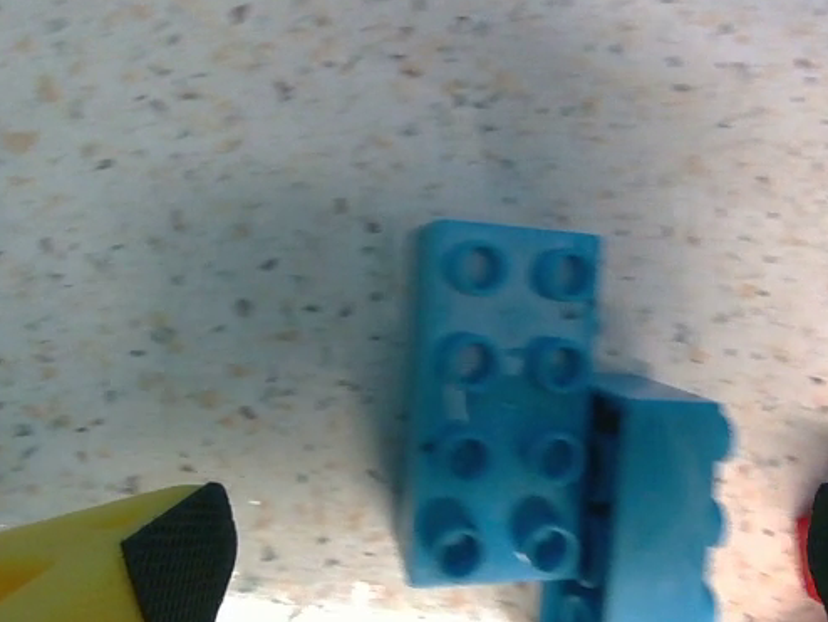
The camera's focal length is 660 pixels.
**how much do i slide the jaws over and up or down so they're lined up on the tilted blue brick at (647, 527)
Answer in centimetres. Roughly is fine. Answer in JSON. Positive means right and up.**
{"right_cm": 2, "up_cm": -1}

